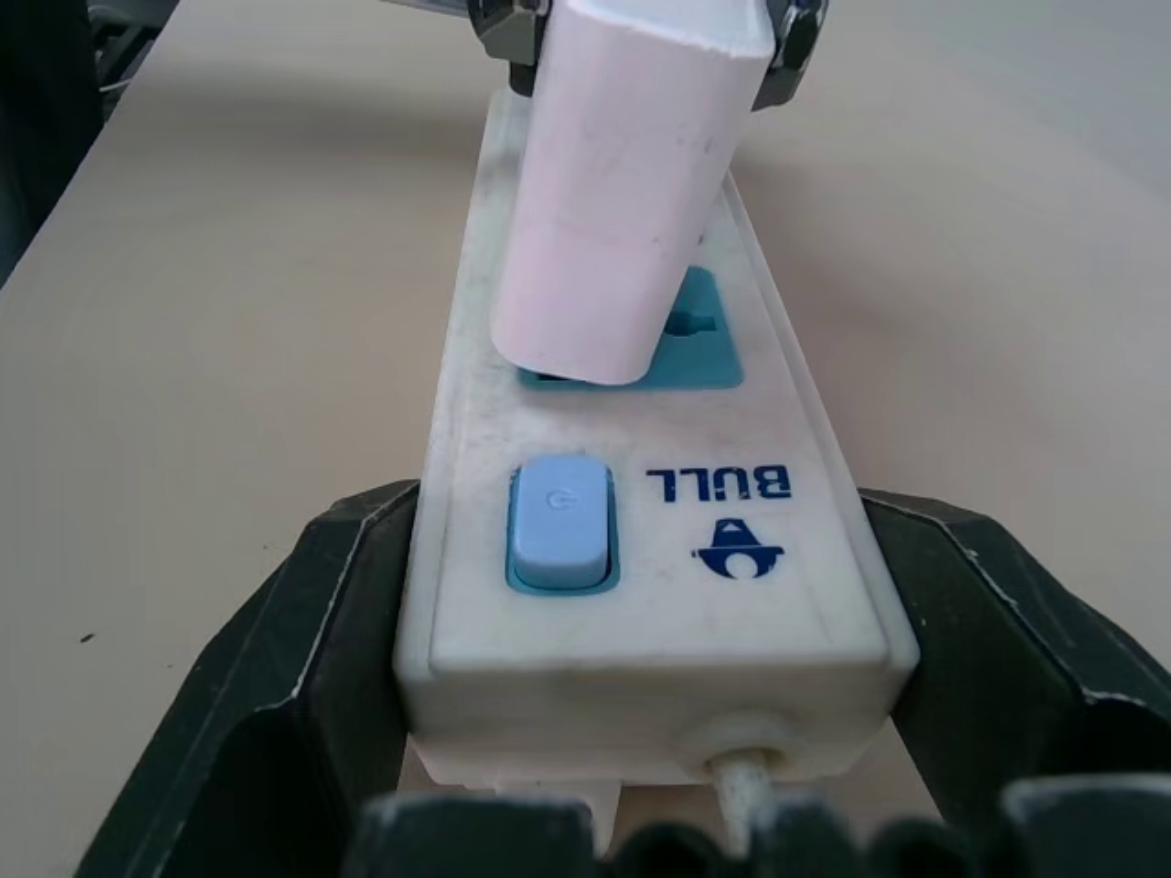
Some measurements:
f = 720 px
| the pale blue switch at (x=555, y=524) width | 0.5 inches |
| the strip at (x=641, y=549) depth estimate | 3.2 inches |
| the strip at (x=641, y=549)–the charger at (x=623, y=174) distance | 1.6 inches |
